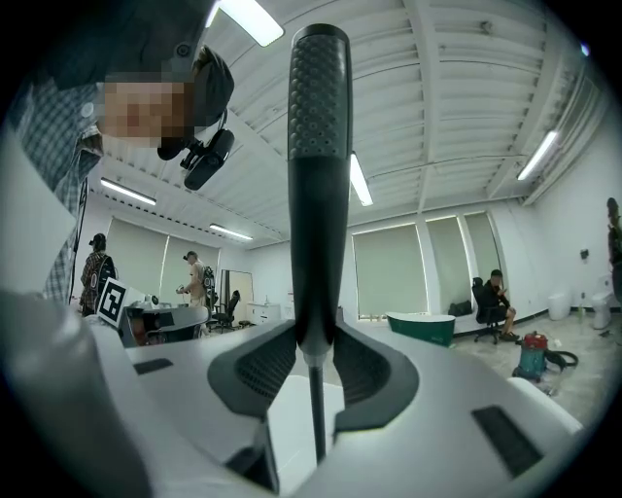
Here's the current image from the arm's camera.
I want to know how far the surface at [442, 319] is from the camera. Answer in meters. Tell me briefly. Somewhere near 1.89 metres.
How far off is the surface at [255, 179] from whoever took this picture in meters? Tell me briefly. Maybe 2.31 metres.
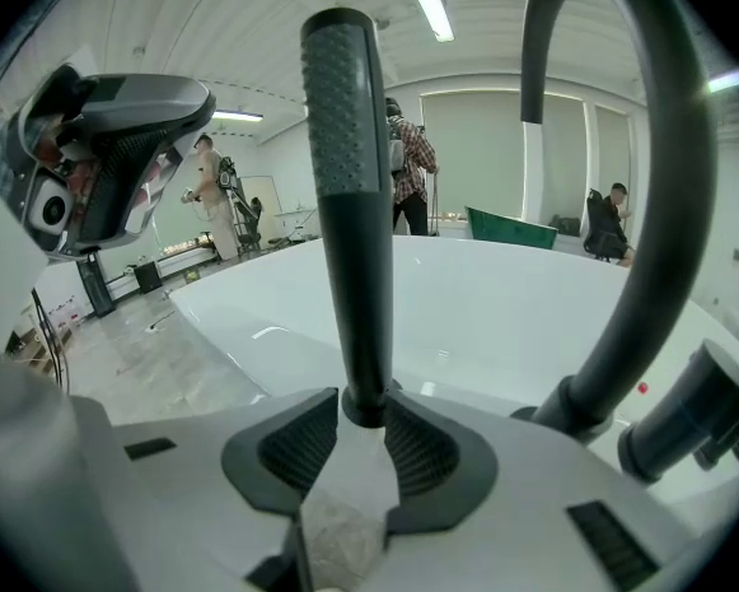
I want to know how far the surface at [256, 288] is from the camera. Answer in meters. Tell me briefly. Somewhere near 0.44 metres.
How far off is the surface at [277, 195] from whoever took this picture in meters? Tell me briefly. Maybe 4.30 metres.
